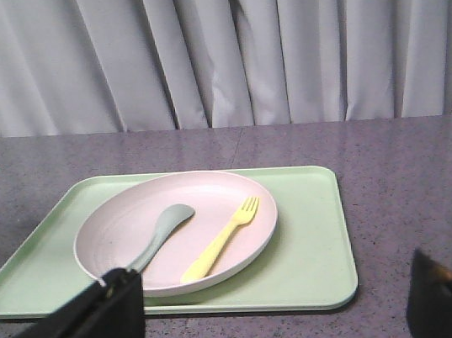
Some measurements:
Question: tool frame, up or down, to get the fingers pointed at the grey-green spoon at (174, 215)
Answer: down

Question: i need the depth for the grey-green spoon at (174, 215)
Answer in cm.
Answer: 50.6

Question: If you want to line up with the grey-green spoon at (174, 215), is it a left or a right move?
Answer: left

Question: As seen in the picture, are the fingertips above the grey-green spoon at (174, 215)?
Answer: no

